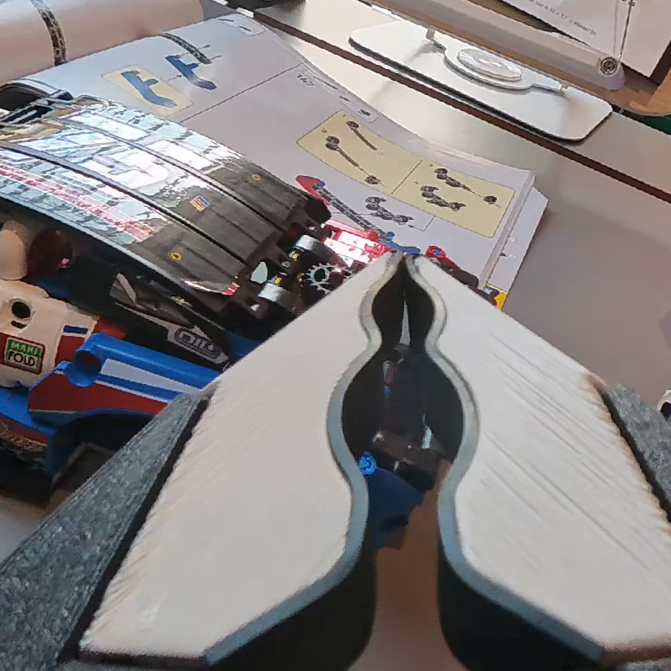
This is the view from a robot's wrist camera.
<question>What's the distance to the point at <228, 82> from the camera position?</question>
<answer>Approx. 0.391 m</answer>
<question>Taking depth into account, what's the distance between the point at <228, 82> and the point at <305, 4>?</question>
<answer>Approx. 0.305 m</answer>
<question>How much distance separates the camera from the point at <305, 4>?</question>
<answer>Approx. 0.643 m</answer>
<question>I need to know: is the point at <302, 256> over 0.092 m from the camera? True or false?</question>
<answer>True</answer>
